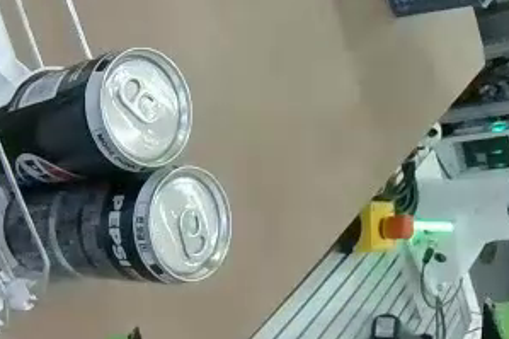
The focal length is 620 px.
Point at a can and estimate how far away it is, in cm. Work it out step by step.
Pixel: (104, 116)
Edges: (80, 65), (108, 176)
Apparent span = √((108 − 80)² + (176 − 65)²) = 114 px
Real span ≈ 5.1 cm
Distance = focal length × real span ÷ apparent span = 620 × 5.1 ÷ 114 = 27.7 cm
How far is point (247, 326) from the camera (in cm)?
53.0
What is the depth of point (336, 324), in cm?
87.4
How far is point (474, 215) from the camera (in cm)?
100.1
